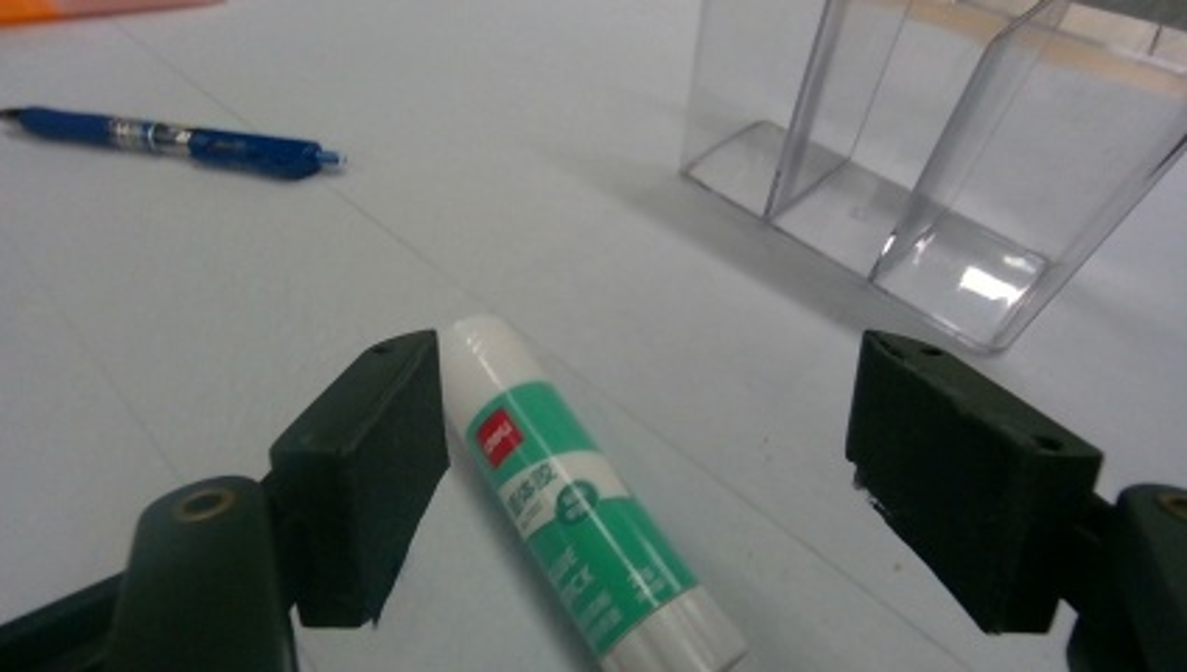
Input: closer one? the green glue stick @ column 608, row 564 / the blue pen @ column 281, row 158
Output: the green glue stick
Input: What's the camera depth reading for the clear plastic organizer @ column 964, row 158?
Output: 15.5 cm
